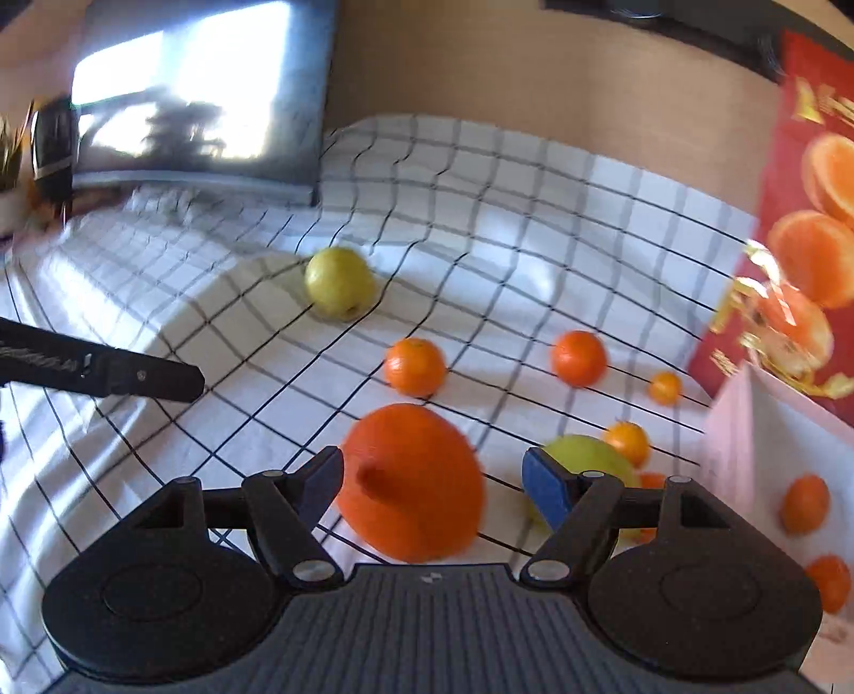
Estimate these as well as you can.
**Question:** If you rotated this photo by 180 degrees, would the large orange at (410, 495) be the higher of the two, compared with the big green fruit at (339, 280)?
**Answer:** yes

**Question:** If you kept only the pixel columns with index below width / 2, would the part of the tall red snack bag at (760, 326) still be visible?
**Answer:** no

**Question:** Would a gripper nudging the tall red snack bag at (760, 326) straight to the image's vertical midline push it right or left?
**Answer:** left

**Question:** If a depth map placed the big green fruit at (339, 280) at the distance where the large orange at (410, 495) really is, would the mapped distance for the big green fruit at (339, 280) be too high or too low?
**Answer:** too low

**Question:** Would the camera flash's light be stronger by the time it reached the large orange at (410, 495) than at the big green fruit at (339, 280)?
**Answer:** yes

